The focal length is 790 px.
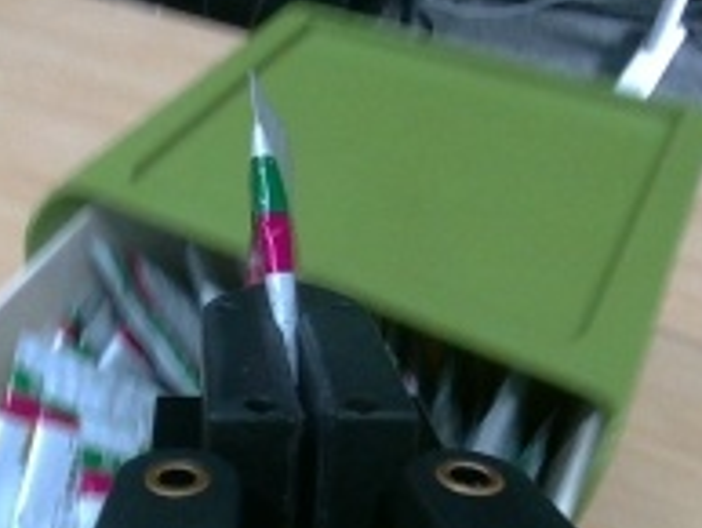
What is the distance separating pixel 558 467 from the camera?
17.7 cm

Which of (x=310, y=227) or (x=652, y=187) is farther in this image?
(x=652, y=187)

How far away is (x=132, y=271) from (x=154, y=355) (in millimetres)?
30

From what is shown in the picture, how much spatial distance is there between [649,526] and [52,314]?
0.708 feet

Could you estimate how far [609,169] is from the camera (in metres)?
0.227

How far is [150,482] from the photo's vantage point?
6.8 centimetres

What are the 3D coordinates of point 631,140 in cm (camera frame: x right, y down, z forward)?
(7.5, -3.3, 23.9)

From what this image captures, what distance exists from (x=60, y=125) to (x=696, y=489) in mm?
368

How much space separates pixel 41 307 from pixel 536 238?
0.125 meters

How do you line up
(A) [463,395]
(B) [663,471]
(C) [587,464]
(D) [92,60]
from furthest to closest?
(D) [92,60], (B) [663,471], (A) [463,395], (C) [587,464]

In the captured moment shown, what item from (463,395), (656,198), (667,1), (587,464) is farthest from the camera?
(667,1)

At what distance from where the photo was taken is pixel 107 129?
0.453 m

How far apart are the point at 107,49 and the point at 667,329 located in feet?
1.247

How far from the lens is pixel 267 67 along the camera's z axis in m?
0.260

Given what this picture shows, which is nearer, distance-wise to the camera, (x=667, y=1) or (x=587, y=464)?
(x=587, y=464)

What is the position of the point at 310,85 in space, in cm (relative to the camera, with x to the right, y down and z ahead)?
(-1.4, -5.5, 25.2)

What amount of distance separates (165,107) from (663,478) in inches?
8.71

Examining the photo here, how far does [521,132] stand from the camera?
23.8 cm

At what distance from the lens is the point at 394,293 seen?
0.179 m

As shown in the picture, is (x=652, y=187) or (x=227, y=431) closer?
(x=227, y=431)

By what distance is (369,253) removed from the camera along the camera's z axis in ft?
0.629

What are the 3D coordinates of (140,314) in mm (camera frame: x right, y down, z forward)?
(-55, 13, 202)

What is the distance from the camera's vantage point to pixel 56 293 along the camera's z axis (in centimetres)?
20.1
